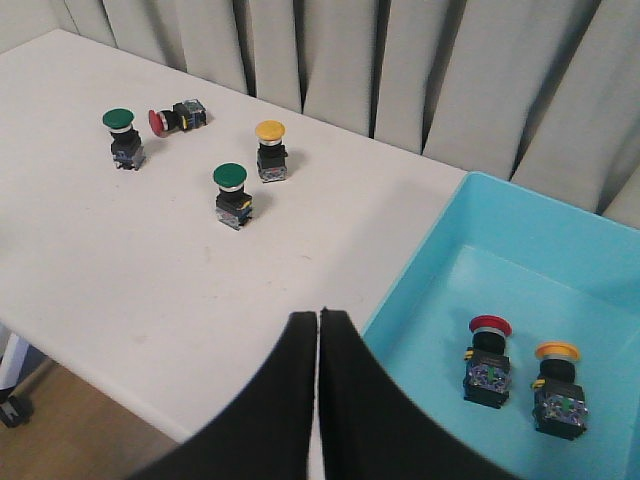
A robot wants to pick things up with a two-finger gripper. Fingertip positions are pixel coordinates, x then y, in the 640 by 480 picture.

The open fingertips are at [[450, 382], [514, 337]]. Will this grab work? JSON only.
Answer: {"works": true}

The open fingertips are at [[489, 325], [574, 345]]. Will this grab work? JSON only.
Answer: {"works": false, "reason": "finger_hits_object"}

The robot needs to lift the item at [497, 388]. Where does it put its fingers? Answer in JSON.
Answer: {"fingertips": [[451, 357], [514, 372]]}

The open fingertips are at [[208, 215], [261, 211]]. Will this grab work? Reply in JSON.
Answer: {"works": false, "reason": "slips"}

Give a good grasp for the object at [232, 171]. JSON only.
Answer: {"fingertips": [[207, 196], [257, 191]]}

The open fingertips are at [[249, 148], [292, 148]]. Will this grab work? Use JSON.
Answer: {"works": true}

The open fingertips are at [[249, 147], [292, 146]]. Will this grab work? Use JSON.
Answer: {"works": true}

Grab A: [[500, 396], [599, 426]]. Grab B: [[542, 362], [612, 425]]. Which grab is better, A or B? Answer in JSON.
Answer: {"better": "A", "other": "finger_hits_object"}

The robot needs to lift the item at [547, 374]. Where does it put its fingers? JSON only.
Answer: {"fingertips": [[520, 354], [582, 445]]}

